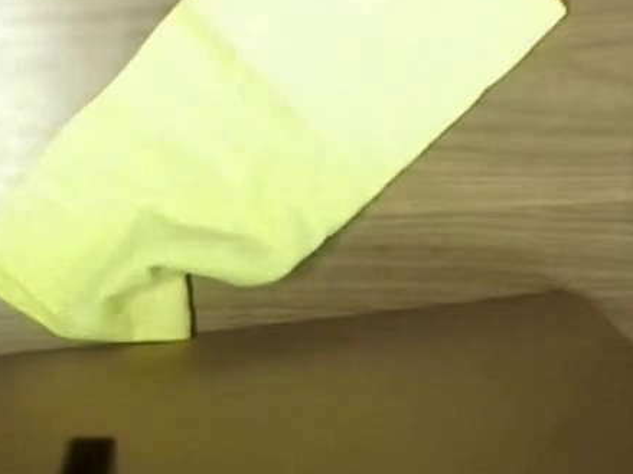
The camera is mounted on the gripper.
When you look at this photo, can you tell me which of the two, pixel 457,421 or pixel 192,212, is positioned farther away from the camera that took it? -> Pixel 192,212.
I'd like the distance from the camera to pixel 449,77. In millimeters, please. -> Approximately 620 millimetres.
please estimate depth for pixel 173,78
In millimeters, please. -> Approximately 614 millimetres.
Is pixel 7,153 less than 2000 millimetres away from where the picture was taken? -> Yes.
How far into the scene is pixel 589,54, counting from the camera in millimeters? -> Approximately 636 millimetres.
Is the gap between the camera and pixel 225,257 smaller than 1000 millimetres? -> Yes.
